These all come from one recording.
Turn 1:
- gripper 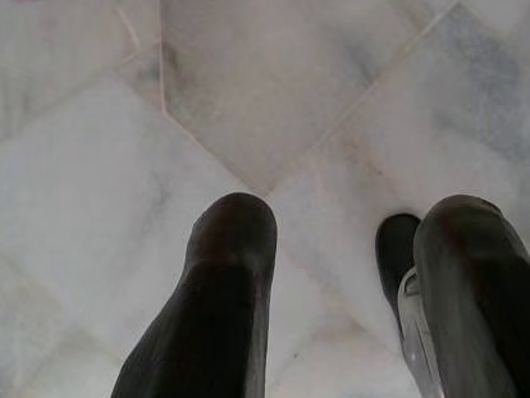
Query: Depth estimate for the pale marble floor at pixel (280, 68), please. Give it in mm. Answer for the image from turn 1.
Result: 648 millimeters
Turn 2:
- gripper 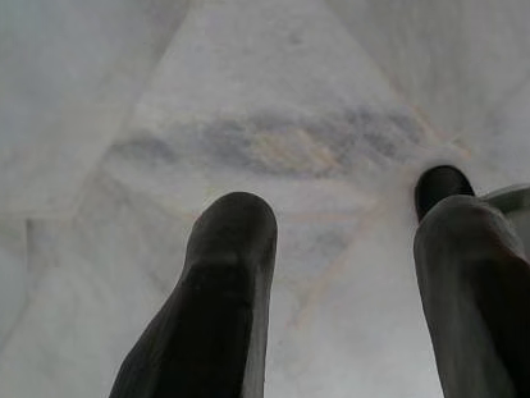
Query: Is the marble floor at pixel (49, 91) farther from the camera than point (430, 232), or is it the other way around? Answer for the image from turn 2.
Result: The marble floor at pixel (49, 91)
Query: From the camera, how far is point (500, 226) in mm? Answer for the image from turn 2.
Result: 87 millimeters
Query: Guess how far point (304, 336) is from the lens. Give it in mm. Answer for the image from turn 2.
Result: 655 millimeters
